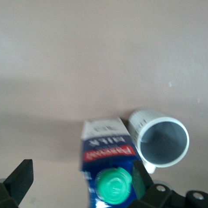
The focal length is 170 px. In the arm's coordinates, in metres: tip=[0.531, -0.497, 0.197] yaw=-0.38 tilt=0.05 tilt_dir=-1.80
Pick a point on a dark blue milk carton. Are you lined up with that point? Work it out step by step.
Dark blue milk carton: pixel (105, 153)
Where the gripper would land: (86, 133)
Error right in the image ≈ 0.028 m
Error up in the image ≈ -0.007 m
Image right, in the arm's axes = (cos(yaw), sin(yaw)) = (cos(-0.38), sin(-0.38)) = (0.929, -0.371)
Image up, in the arm's axes = (-sin(yaw), cos(yaw)) = (0.371, 0.929)
Move = error right * image right + error up * image up = 0.028 * (0.929, -0.371) + (-0.007) * (0.371, 0.929) = (0.023, -0.017) m
Target = tip + move = (0.531, -0.497) + (0.023, -0.017) = (0.554, -0.514) m
Distance to move = sqrt(0.023^2 + (-0.017)^2) = 0.029 m
Lined up (within 0.02 m)? 0.029 >= 0.02, so no
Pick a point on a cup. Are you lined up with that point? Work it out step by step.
Cup: pixel (160, 137)
Where the gripper would land: (86, 133)
Error right in the image ≈ 0.146 m
Error up in the image ≈ -0.026 m
Image right, in the arm's axes = (cos(yaw), sin(yaw)) = (cos(-0.38), sin(-0.38)) = (0.929, -0.371)
Image up, in the arm's axes = (-sin(yaw), cos(yaw)) = (0.371, 0.929)
Move = error right * image right + error up * image up = 0.146 * (0.929, -0.371) + (-0.026) * (0.371, 0.929) = (0.126, -0.078) m
Target = tip + move = (0.531, -0.497) + (0.126, -0.078) = (0.657, -0.575) m
Distance to move = sqrt(0.126^2 + (-0.078)^2) = 0.148 m
Lined up (within 0.02 m)? 0.148 >= 0.02, so no
